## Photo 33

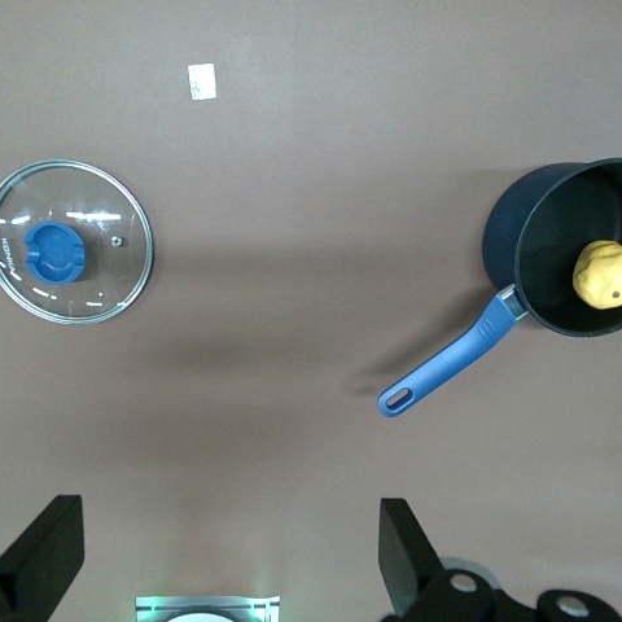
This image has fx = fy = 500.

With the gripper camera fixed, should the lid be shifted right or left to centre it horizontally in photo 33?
Right
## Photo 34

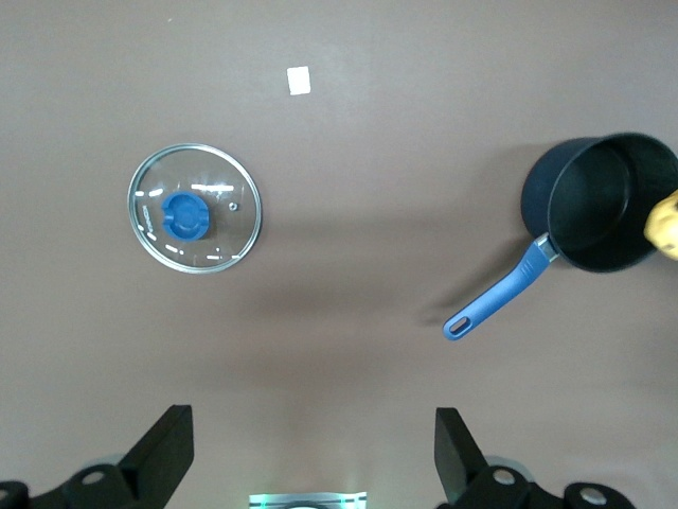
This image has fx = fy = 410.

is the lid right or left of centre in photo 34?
Left
